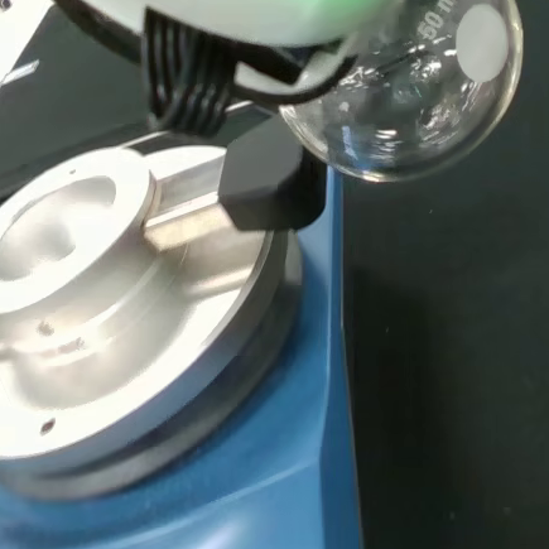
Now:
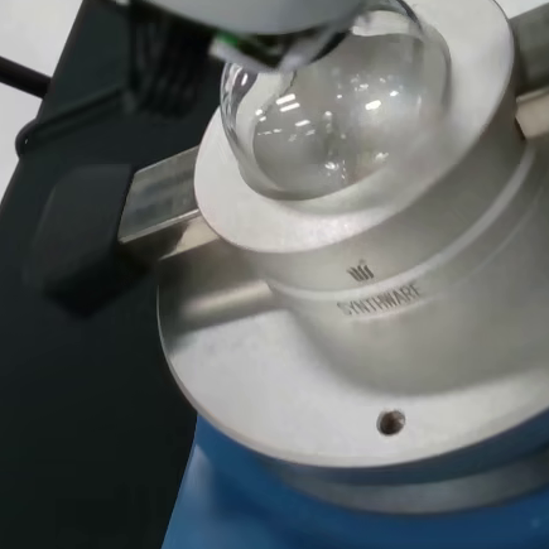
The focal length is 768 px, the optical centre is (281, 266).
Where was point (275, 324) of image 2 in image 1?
[2, 369]
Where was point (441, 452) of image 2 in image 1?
[70, 442]
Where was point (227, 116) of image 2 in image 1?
moved
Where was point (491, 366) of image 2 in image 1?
[113, 390]
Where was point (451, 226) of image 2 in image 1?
[99, 302]
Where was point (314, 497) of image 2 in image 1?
[18, 492]
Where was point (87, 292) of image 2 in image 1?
out of view
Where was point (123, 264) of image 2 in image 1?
out of view
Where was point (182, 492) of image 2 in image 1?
out of view
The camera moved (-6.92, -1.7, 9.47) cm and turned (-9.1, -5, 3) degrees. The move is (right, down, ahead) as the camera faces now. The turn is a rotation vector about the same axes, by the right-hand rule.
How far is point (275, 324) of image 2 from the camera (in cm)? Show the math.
In image 1: (2, 369)
Lens distortion: small
Without the rotation = (2, 369) rotated by (9.1, 5, -3) degrees = (80, 257)
Shift in x = 80 - 275 = -195 px
Pixels from centre = 80 - 281 = -201 px
Depth = (focal length * move right - pixels from centre * move ahead) / shift = (768 * (-6.92) - (-201) * 9.47) / (-195) = (-5314.56 - (-1903.47)) / (-195) = -3411.09 / (-195) = 17.5 cm
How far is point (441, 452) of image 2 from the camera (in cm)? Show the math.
In image 1: (70, 442)
Lens distortion: small
Without the rotation = (70, 442) rotated by (9.1, 5, -3) degrees = (151, 324)
Shift in x = 151 - 441 = -290 px
Pixels from centre = 151 - 281 = -130 px
Depth = (focal length * move right - pixels from centre * move ahead) / shift = (768 * (-6.92) - (-130) * 9.47) / (-290) = (-5314.56 - (-1231.1)) / (-290) = -4083.46 / (-290) = 14.1 cm
